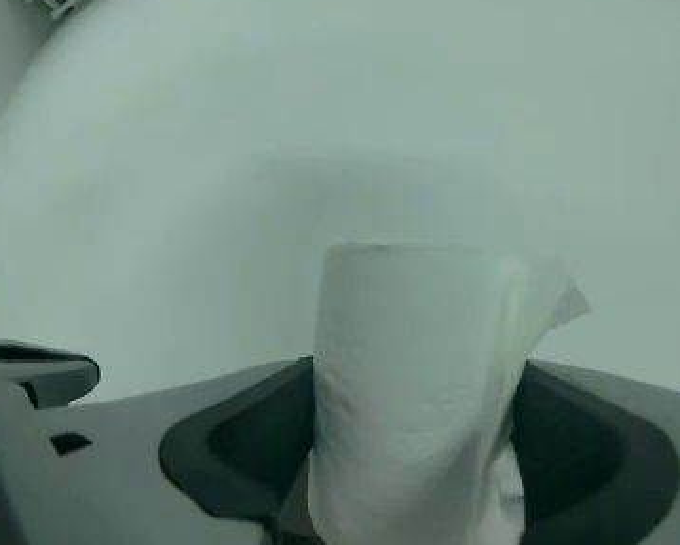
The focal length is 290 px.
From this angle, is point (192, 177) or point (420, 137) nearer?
point (420, 137)

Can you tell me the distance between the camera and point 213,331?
252 mm

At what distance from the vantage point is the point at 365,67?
0.829 ft

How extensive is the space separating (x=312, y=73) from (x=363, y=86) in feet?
0.221

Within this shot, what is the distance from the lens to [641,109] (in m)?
0.158

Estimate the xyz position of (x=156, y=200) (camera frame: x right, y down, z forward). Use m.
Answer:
(-0.206, -0.071, 0.299)

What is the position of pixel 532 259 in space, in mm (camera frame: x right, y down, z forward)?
(142, -5, 183)

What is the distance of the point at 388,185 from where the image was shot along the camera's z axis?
0.737 feet

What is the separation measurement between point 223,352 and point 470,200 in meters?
0.239

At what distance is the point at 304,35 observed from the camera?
11.37 inches

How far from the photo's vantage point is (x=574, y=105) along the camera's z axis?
0.182 m

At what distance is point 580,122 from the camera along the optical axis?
0.180 meters

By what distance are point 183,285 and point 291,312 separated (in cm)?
11.6

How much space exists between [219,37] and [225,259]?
35.0cm

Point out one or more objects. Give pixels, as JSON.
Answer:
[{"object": "roll", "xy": [415, 394]}]

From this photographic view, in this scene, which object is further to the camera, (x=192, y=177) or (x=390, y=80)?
(x=192, y=177)

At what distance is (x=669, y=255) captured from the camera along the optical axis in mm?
144
